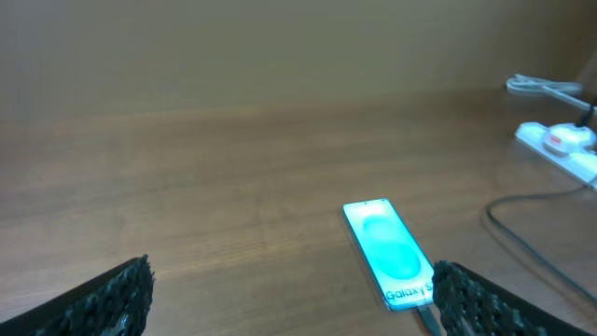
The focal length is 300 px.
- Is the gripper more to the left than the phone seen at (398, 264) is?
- yes
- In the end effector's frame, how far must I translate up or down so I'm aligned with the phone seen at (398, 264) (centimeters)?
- down 17.0 centimeters
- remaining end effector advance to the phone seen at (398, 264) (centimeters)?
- around 18.3 centimeters
